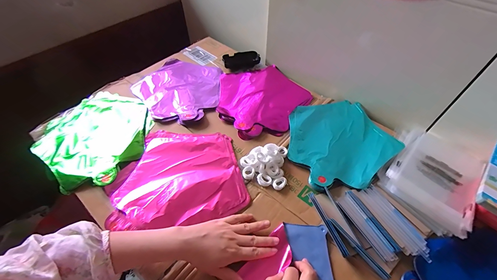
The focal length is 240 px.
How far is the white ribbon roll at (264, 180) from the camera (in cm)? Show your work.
Edges: (256, 179), (272, 179)
True size ≈ 3.1 cm
Size in pixels = 272 - 256 = 16 px
Distance from the camera = focal length · true size / size in pixels = 240 · 3.1 / 16 = 46.5 cm
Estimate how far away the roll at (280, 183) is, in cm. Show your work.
Edges: (273, 188), (286, 178)
True size ≈ 3.1 cm
Size in pixels = √((286 - 273)² + (188 - 178)²) = 16 px
Distance from the camera = focal length · true size / size in pixels = 240 · 3.1 / 16 = 46.5 cm
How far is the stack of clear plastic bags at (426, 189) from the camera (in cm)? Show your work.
Edges: (378, 172), (472, 227)
True size ≈ 21.6 cm
Size in pixels = √((472 - 378)² + (227 - 172)²) = 109 px
Distance from the camera = focal length · true size / size in pixels = 240 · 21.6 / 109 = 47.6 cm
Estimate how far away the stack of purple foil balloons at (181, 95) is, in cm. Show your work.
Edges: (130, 89), (219, 89)
True size ≈ 23.9 cm
Size in pixels = 219 - 130 = 89 px
Distance from the camera = focal length · true size / size in pixels = 240 · 23.9 / 89 = 64.4 cm
